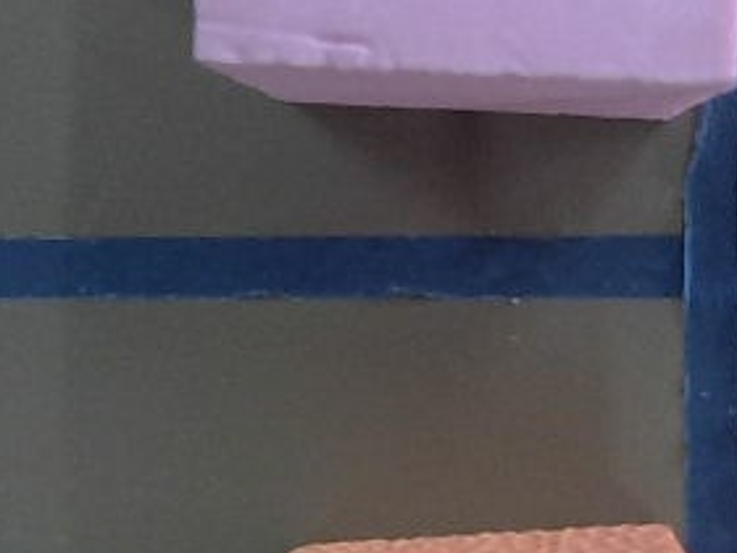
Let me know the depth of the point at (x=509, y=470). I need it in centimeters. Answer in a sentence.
Along the camera's viewing axis, the point at (x=509, y=470) is 18.8 cm out.
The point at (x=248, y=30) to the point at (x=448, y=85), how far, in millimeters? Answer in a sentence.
The vector from the point at (x=248, y=30) to the point at (x=448, y=85) has a length of 25 mm.
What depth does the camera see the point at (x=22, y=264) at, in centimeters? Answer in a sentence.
The point at (x=22, y=264) appears at a camera distance of 19.3 cm.
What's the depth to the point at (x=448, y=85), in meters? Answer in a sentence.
The point at (x=448, y=85) has a depth from the camera of 0.142 m.
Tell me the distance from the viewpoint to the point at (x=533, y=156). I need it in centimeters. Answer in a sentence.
The distance between the lens and the point at (x=533, y=156) is 18.5 cm.
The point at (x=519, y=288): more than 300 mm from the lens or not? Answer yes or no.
no
